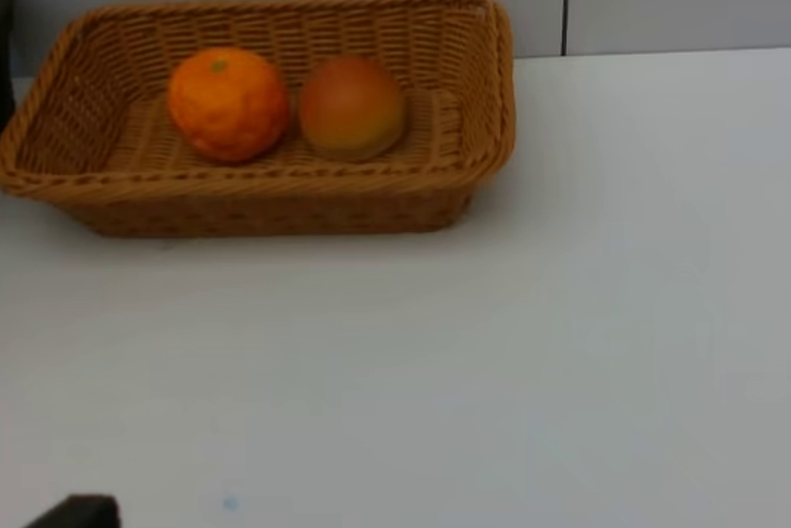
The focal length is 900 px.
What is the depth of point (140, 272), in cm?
55.5
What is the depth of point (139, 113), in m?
0.65
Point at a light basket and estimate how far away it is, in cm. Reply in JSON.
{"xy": [258, 205], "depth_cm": 52.8}
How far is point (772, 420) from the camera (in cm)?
45.2
